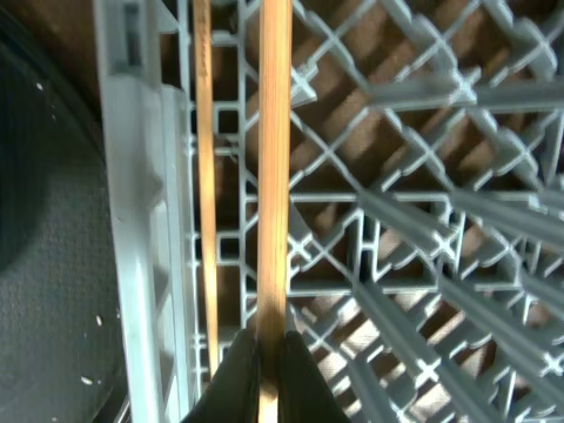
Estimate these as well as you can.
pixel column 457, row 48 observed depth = 8.2 in
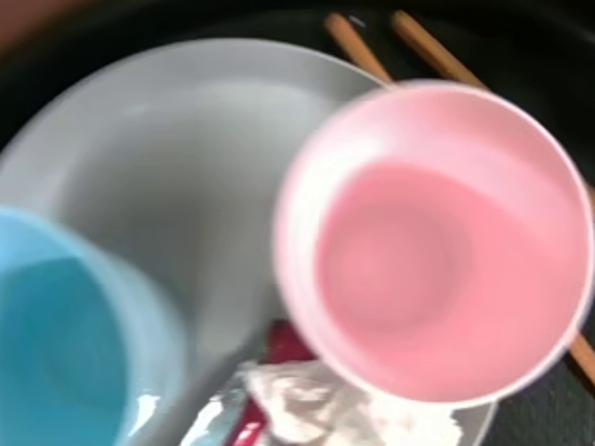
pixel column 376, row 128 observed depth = 6.5 in
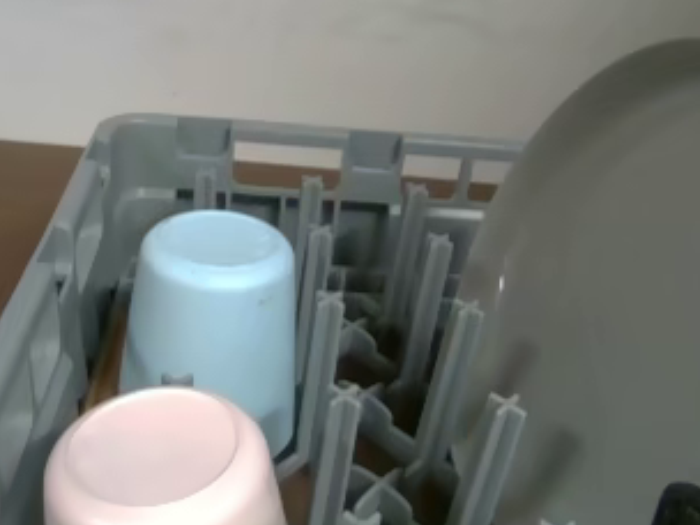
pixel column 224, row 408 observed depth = 7.8 in
